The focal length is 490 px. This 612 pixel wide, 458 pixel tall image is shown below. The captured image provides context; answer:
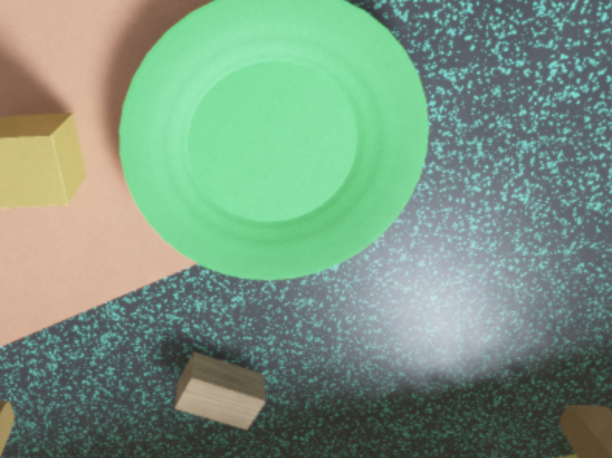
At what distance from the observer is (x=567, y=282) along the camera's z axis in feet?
1.477

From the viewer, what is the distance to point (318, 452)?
1.717ft

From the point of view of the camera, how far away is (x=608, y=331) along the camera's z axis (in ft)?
1.590

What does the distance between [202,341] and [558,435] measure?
14.87 inches

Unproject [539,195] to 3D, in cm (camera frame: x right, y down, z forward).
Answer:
(17.4, -2.6, 40.4)

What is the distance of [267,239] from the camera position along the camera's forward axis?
37.6 centimetres

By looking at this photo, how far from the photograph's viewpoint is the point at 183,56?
0.976ft

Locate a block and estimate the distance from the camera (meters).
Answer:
(31, 160), 0.281 meters

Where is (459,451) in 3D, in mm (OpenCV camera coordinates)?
(153, 227, 546)

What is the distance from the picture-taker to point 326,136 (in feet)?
1.140

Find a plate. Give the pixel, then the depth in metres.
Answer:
(273, 133), 0.341 metres

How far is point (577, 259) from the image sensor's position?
439 mm

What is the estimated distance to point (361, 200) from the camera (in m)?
0.369
